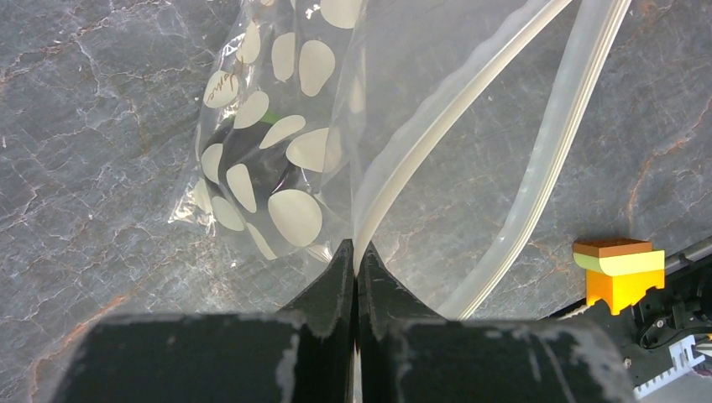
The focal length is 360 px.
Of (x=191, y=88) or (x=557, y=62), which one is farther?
(x=557, y=62)

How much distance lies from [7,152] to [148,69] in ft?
0.36

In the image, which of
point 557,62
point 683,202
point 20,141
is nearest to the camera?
point 20,141

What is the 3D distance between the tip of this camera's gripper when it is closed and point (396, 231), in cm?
17.3

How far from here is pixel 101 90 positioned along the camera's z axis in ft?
0.85

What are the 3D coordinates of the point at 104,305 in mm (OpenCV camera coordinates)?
(-191, 76, 267)

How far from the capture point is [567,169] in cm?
35.9

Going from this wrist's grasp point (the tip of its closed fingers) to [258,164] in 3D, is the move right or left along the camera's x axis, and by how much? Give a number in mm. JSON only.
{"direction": "left", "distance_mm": 73}

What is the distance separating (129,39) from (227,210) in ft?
0.47

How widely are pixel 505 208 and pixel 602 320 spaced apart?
0.17 m

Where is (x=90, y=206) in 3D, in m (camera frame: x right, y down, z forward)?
(-0.198, 0.003, 0.262)

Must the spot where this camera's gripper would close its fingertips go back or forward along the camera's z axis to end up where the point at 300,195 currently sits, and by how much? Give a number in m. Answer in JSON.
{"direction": "forward", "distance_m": 0.118}

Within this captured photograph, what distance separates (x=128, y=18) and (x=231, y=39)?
72 millimetres

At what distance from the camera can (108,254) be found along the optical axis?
0.873 feet

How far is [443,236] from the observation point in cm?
33.1

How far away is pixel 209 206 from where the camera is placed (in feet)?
0.92

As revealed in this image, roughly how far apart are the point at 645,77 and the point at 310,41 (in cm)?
35.2

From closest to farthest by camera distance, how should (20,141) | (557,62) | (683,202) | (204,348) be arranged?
1. (204,348)
2. (20,141)
3. (557,62)
4. (683,202)

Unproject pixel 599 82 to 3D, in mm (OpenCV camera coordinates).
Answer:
(242, -122, 365)

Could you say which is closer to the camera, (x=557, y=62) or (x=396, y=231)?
(x=396, y=231)

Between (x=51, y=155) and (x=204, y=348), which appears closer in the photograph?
(x=204, y=348)

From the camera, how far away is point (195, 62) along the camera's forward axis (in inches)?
10.78

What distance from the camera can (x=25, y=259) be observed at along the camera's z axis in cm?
25.4

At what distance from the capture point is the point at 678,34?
38.7cm

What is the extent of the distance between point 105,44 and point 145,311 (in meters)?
0.20

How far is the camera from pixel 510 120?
0.34m

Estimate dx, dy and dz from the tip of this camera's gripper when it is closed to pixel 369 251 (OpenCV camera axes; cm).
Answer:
(0.5, -0.1, -2.1)
